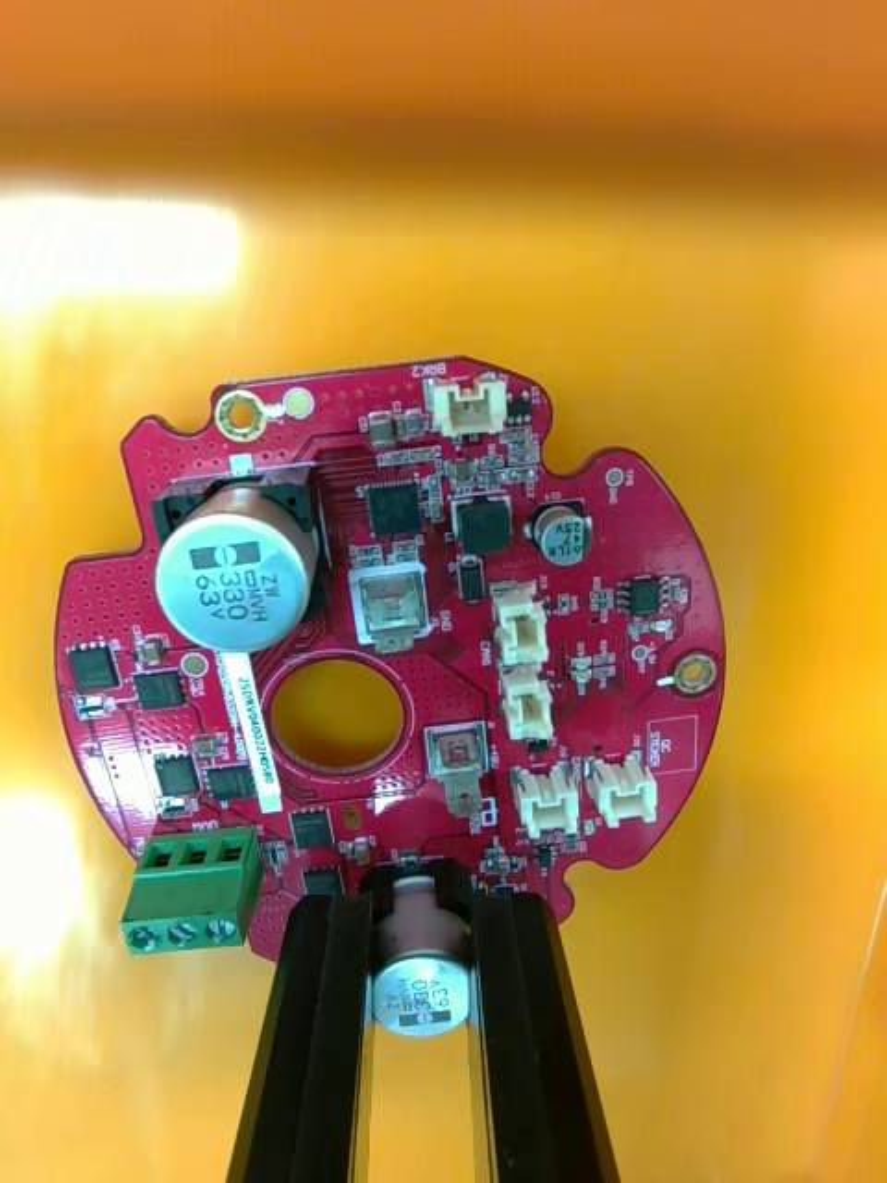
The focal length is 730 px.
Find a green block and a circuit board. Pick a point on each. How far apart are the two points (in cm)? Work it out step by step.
Green block: at (204, 890), depth ≈ 9.6 cm
Circuit board: at (546, 675), depth ≈ 10.1 cm
Offset in the image plane ≈ 5.4 cm
Depth offset = 10.1 - 9.6 = 0.5 cm
Distance = √(offset in the image plane² + depth offset²) = √(5.4² + 0.5²) = 5.4 cm
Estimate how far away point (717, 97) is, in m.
0.092
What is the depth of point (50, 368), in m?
0.090
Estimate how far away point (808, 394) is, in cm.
10.8
